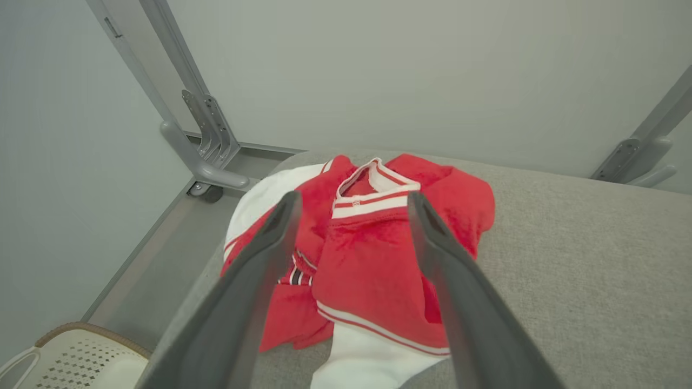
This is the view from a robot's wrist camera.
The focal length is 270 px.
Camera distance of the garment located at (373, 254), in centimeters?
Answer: 18 centimeters
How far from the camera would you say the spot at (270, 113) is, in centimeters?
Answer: 67 centimeters
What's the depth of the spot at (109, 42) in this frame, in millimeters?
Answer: 439 millimeters
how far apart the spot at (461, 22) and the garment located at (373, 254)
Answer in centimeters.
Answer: 44 centimeters
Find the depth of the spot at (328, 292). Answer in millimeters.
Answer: 183 millimeters
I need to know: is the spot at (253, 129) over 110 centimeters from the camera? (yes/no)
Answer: No
